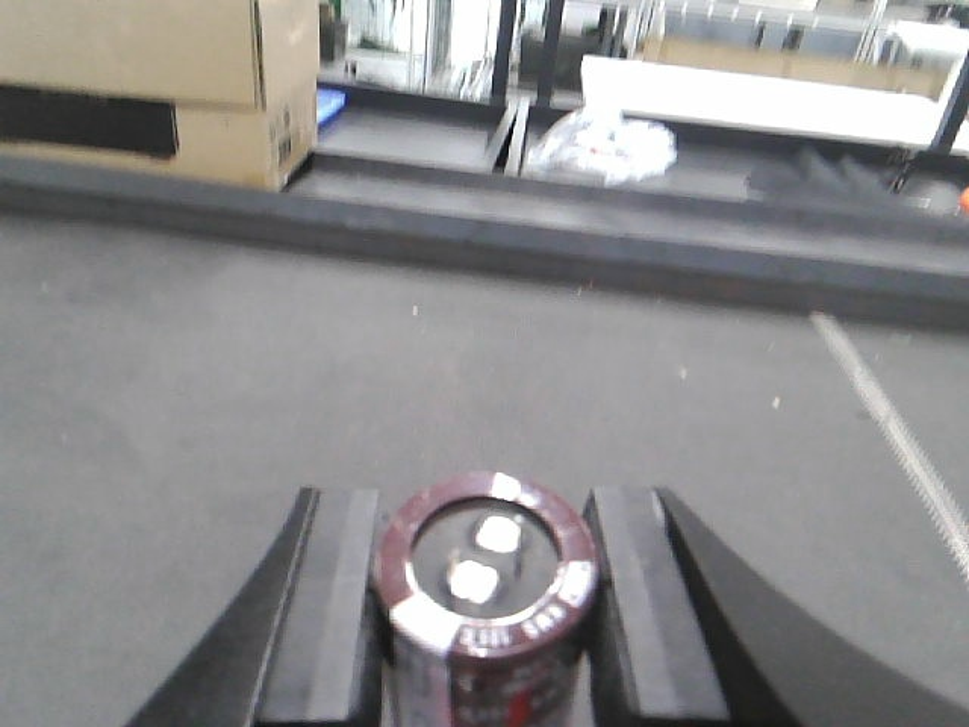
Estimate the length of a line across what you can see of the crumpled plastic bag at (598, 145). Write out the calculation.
Real size ≈ 29.0 cm
Endpoints: (541, 137), (676, 157)
Size in the image = √((676 - 541)² + (157 - 137)²) = 136 px
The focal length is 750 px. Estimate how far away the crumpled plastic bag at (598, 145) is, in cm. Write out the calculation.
Distance from the camera = focal length × real size / size in the image = 750 × 29.0 / 136 = 159.9 cm
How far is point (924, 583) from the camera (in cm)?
57.3
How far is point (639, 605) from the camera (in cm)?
8.7
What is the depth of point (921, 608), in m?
0.55
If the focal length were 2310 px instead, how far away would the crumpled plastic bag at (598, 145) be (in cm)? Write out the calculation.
Distance from the camera = focal length × real size / size in the image = 2310 × 29.0 / 136 = 492.6 cm
